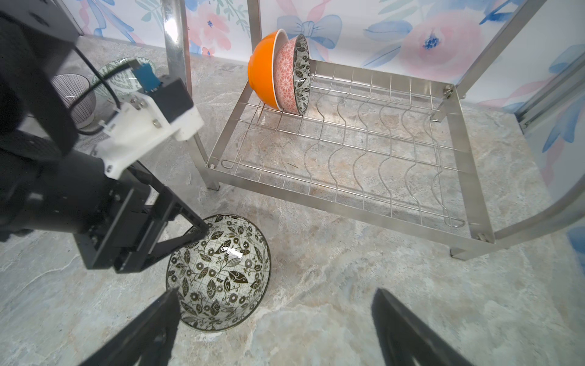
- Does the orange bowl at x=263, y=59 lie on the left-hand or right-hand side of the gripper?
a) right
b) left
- b
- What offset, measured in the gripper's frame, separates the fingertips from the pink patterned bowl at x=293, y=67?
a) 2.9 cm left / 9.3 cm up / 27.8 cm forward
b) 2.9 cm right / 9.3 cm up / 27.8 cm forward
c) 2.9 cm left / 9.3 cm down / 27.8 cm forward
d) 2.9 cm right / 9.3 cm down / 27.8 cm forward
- b
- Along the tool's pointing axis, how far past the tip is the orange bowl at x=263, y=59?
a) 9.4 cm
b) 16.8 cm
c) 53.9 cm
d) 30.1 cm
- d
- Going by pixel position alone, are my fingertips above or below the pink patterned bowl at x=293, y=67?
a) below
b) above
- a
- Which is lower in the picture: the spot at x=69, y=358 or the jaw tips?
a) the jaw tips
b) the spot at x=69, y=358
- b
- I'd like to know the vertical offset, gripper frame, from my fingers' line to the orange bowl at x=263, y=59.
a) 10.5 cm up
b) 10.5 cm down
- a
